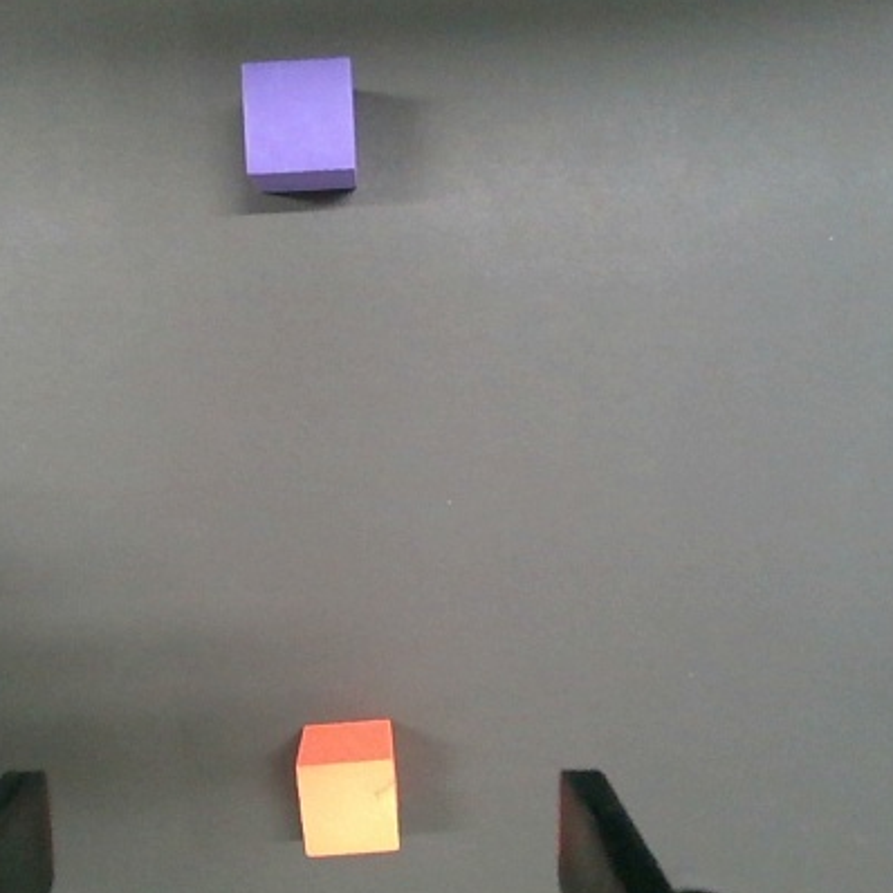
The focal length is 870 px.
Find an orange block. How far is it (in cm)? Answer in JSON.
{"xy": [346, 772], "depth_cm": 54.7}
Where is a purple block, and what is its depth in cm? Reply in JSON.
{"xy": [301, 149], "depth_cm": 48.4}
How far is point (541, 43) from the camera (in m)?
0.522
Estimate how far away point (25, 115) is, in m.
0.540
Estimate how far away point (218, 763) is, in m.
0.600
